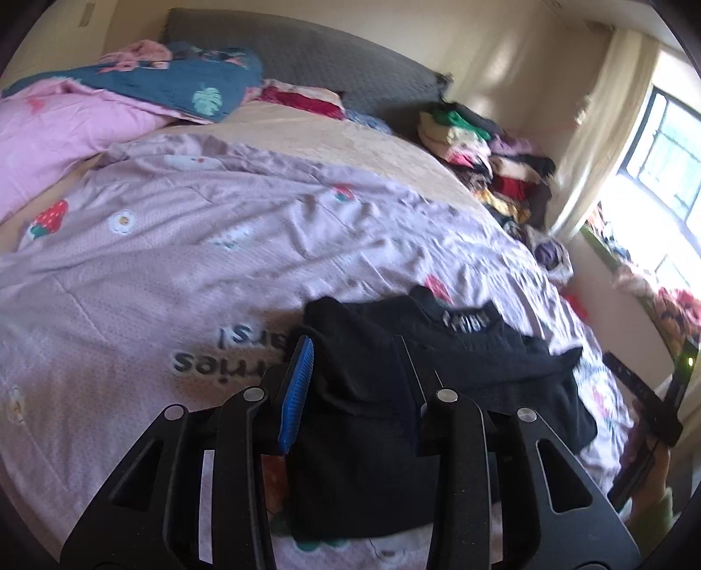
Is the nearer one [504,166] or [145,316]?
[145,316]

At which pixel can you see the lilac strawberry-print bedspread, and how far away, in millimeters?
(175, 272), 211 millimeters

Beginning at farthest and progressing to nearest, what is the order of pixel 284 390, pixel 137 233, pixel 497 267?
pixel 497 267
pixel 137 233
pixel 284 390

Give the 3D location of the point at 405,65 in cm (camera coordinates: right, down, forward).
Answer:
(38.0, -145.0, 135.7)

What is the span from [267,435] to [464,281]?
41.0 cm

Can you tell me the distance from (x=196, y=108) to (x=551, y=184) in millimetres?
2044

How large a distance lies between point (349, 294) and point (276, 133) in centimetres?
65.8

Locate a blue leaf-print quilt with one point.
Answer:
(184, 83)

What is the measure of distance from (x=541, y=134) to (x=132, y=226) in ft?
8.259

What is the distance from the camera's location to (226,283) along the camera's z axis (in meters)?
0.231

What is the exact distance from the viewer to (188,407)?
14.5 cm

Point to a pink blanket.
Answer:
(57, 132)

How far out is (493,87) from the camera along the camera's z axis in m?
1.554

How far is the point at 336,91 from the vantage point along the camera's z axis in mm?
1398

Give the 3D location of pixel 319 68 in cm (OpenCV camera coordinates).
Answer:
(-18.9, -133.2, 128.9)

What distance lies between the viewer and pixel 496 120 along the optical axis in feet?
5.729

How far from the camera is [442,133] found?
1.349 meters

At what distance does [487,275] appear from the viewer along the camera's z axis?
0.470 metres

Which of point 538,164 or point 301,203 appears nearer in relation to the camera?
point 301,203

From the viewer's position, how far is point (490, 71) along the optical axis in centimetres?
146.4
